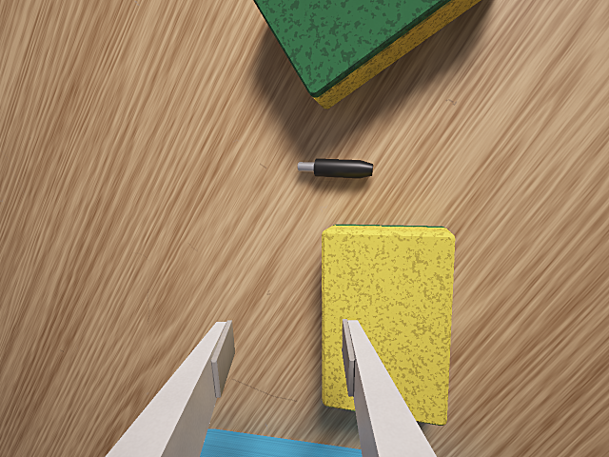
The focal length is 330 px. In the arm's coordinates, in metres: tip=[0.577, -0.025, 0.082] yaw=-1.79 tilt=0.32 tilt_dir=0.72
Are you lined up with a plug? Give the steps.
Plug: pixel (338, 168)
Spot straight below the gripper: (323, 287)
Offset right in the image ≈ 0.011 m
Offset up in the image ≈ 0.072 m
Image right, in the arm's axes = (cos(yaw), sin(yaw)) = (cos(-1.79), sin(-1.79)) = (-0.217, -0.976)
Image up, in the arm's axes = (-sin(yaw), cos(yaw)) = (0.976, -0.217)
Move = offset right × image right + offset up × image up = 0.011 × (-0.217, -0.976) + 0.072 × (0.976, -0.217) = (0.068, -0.026) m
Target = tip + move = (0.577, -0.025) + (0.068, -0.026) = (0.645, -0.051) m
Distance to move = √(0.068² + (-0.026)²) = 0.073 m
Lined up (within 0.02 m)? 0.073 ≥ 0.02, so no
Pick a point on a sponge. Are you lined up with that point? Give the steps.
Sponge: pixel (390, 309)
Spot straight below the gripper: (323, 287)
Offset right in the image ≈ 0.041 m
Offset up in the image ≈ 0.000 m
Image right, in the arm's axes = (cos(yaw), sin(yaw)) = (cos(-1.79), sin(-1.79)) = (-0.217, -0.976)
Image up, in the arm's axes = (-sin(yaw), cos(yaw)) = (0.976, -0.217)
Move = offset right × image right + offset up × image up = 0.041 × (-0.217, -0.976) + 0.000 × (0.976, -0.217) = (-0.009, -0.040) m
Target = tip + move = (0.577, -0.025) + (-0.009, -0.040) = (0.568, -0.065) m
Distance to move = √((-0.009)² + (-0.040)²) = 0.041 m
Lined up (within 0.02 m)? 0.041 ≥ 0.02, so no
